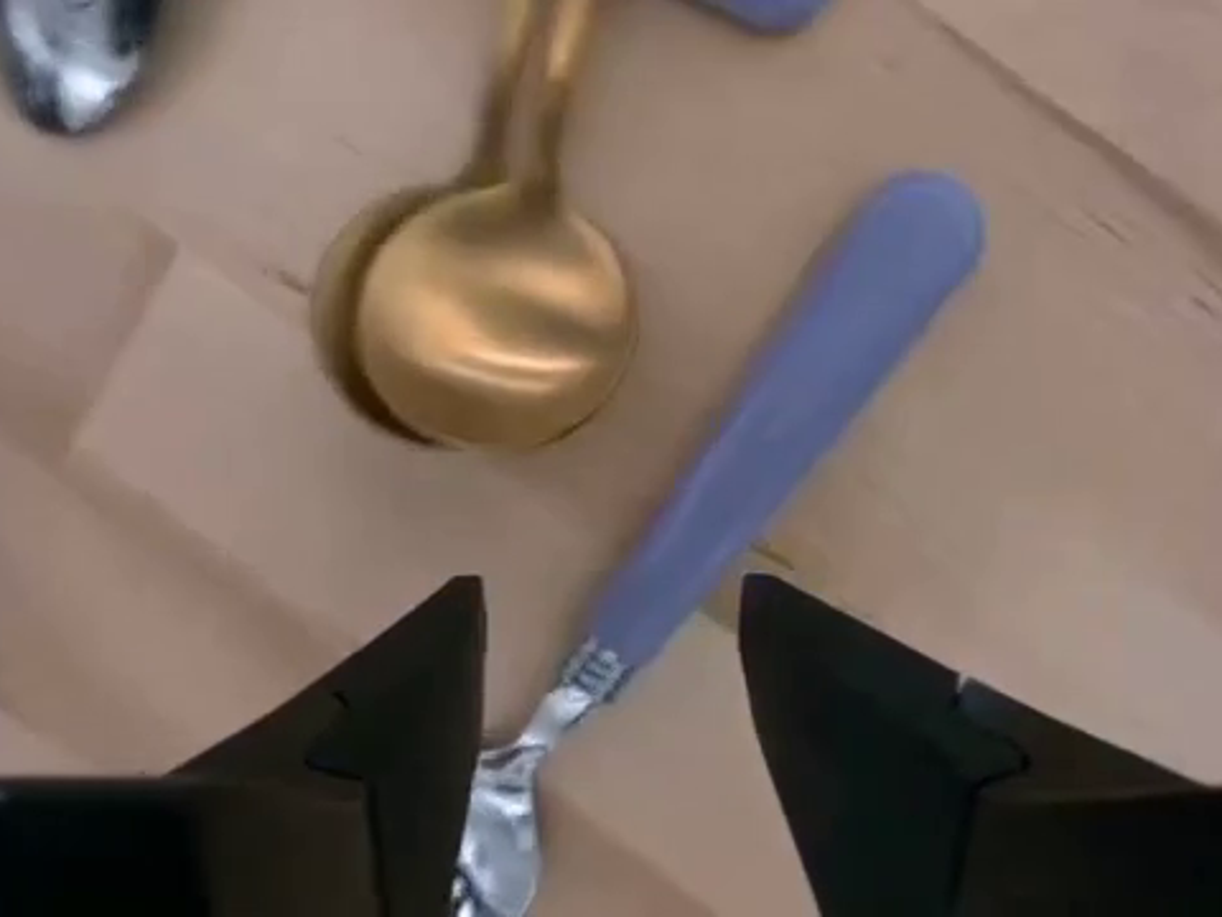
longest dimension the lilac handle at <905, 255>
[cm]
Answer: 8.9 cm
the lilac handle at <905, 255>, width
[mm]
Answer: 16 mm
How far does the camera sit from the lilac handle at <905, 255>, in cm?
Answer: 12.0 cm
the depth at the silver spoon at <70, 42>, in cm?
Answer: 12.6 cm
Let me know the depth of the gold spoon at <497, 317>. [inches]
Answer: 4.3 in
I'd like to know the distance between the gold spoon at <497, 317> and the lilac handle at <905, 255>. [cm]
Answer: 6.0 cm
